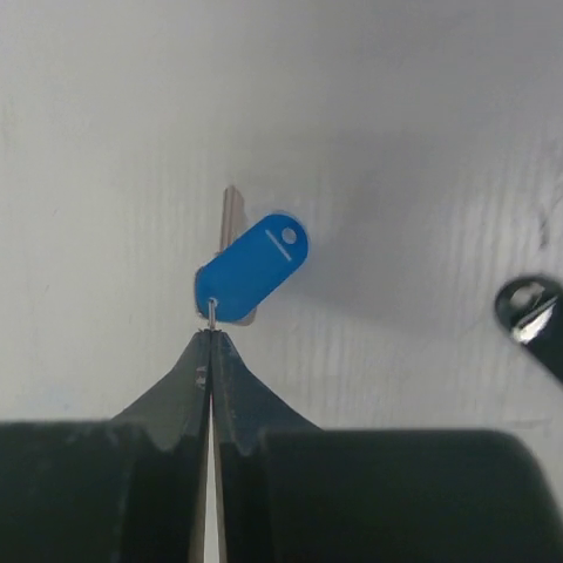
Does moving the black-tagged key at (x=545, y=317) a short way to the right in the image take it farther from the blue-tagged key at (x=251, y=268)?
Answer: yes
Pushed sideways the long way to the frame's border, which border does the black-tagged key at (x=545, y=317) hit, right or left?
Answer: left
